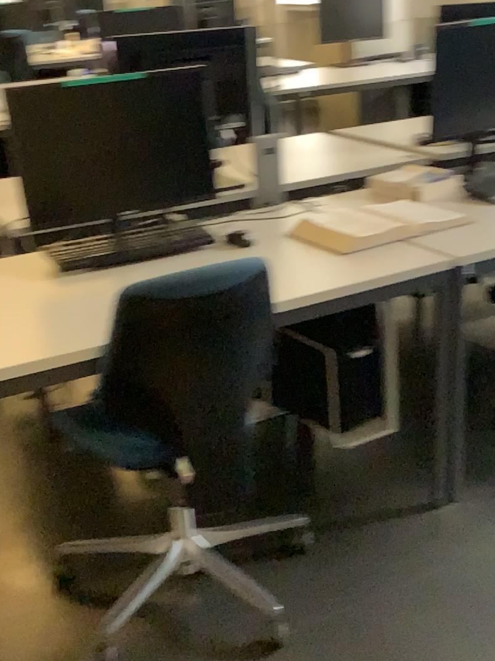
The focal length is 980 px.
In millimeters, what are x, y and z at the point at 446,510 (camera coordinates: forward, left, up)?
(2713, -558, -504)

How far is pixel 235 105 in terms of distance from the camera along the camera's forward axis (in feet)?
11.7

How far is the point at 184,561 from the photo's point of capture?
2.40m

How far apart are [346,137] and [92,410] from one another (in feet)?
7.29

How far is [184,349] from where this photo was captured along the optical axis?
2026mm

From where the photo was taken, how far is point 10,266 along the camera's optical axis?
2.64 meters

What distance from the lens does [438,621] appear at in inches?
89.1

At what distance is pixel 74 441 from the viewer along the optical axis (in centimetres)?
223

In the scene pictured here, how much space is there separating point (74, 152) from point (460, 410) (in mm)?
1494

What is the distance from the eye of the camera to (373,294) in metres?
2.33

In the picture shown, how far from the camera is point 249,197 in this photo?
3.19 m

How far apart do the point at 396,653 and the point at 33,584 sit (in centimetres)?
96

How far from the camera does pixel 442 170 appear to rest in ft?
11.7

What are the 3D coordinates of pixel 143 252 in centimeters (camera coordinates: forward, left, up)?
(273, 29, 21)

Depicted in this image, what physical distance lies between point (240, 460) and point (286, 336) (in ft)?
2.26

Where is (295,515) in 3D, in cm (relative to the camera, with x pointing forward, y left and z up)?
(252, -12, -48)
